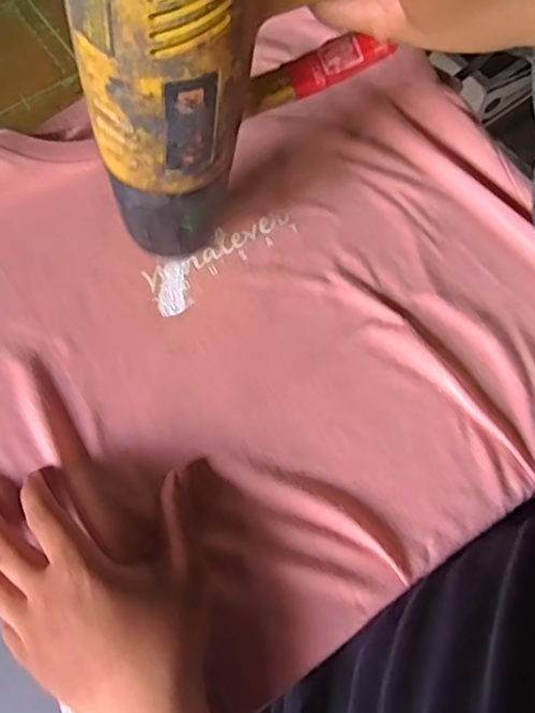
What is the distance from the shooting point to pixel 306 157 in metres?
0.42

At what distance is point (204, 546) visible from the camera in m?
0.32

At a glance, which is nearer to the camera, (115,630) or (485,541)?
(115,630)

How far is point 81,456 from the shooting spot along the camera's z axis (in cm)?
34.3

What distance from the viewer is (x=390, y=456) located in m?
0.35

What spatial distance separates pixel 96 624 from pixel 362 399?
0.17 metres

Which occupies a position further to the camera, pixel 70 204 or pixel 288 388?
pixel 70 204

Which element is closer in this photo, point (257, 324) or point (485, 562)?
point (485, 562)

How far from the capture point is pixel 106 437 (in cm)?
34.9

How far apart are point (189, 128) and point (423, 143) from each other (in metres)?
0.22

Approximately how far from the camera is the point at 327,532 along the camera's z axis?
332 millimetres

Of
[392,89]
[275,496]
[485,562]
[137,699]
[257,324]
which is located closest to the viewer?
[137,699]

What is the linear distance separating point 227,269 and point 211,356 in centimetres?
5.8

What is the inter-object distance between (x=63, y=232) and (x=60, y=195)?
0.087 ft

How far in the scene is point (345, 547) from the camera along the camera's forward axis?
330mm

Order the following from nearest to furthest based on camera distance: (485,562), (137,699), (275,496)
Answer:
(137,699), (485,562), (275,496)

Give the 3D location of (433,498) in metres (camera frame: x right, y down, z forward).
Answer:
(0.085, 0.072, 0.340)

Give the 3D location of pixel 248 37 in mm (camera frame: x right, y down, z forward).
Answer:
(-7, -121, 235)

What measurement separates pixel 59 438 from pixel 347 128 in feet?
0.91

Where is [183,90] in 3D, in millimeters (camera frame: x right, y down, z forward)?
(-32, -100, 232)

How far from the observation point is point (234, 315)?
14.91 inches

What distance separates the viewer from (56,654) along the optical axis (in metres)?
0.28

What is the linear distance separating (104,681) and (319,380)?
181mm
